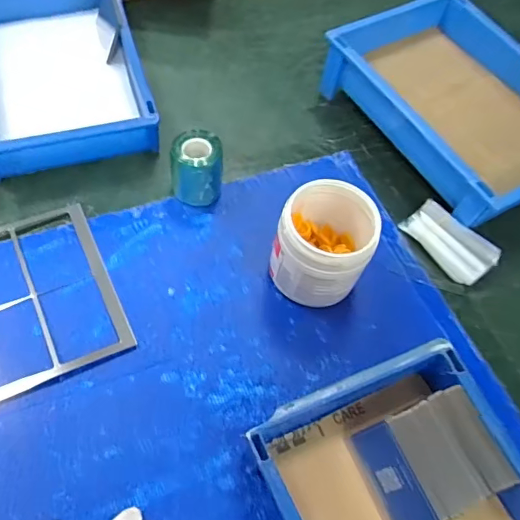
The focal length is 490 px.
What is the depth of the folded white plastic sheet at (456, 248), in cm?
56.5
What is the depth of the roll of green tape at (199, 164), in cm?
56.7
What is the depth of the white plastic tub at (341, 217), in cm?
51.3
